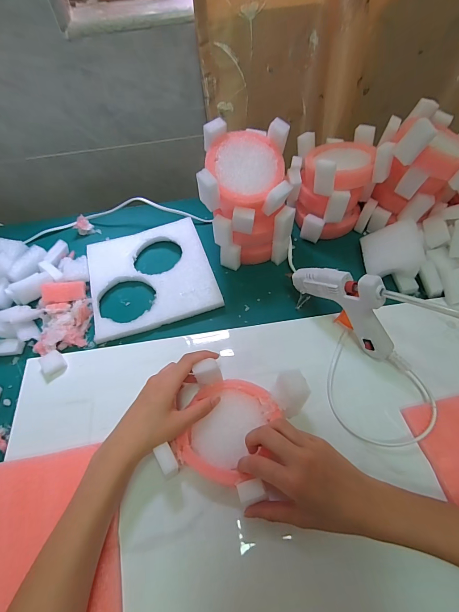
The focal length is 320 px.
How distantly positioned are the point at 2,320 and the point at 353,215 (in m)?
0.526

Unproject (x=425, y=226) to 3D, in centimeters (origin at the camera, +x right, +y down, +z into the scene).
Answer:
(28.5, -11.5, 46.2)

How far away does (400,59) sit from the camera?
56.4 cm

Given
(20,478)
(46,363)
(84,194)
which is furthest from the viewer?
(84,194)

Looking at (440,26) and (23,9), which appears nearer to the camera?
(23,9)

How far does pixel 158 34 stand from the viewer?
491mm

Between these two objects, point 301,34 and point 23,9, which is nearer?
point 23,9

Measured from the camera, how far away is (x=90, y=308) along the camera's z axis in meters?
0.444

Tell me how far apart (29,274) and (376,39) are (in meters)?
0.670

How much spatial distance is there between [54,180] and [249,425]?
0.620 metres

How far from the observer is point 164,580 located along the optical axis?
28.3 cm

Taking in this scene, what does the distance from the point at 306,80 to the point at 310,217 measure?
0.931 ft

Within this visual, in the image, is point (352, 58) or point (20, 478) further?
point (352, 58)

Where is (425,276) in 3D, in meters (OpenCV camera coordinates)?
(0.267, -0.040, 0.431)

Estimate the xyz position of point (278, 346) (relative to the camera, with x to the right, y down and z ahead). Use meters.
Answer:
(0.062, 0.051, 0.402)

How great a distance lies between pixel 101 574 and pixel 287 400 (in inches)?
8.86

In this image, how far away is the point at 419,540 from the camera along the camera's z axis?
25.4 centimetres

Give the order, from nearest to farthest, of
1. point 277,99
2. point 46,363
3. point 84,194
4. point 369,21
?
point 46,363
point 369,21
point 277,99
point 84,194

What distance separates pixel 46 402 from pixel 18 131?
19.44 inches

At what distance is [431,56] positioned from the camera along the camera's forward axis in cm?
56.3

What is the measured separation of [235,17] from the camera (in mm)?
485

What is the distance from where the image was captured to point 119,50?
1.652ft

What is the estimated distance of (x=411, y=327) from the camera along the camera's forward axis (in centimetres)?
39.9
